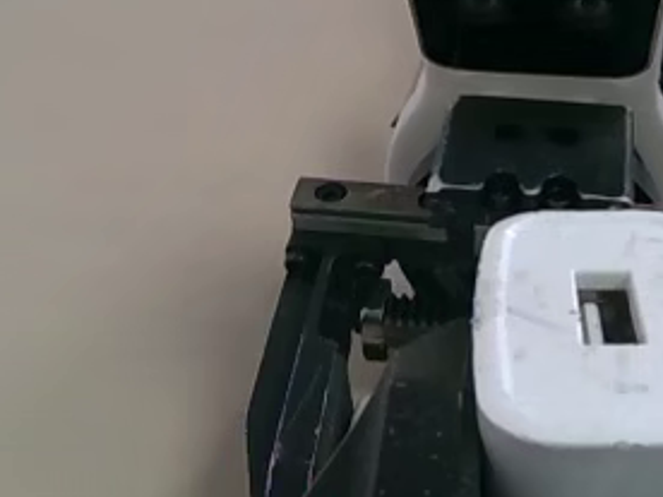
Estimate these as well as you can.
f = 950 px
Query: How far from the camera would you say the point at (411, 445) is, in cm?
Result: 7.2 cm
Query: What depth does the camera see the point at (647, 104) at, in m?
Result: 0.173 m
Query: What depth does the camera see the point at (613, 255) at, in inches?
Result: 3.4 in
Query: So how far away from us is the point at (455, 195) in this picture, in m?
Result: 0.167 m
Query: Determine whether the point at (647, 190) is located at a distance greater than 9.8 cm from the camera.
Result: yes
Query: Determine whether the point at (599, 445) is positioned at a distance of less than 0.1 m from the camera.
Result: yes
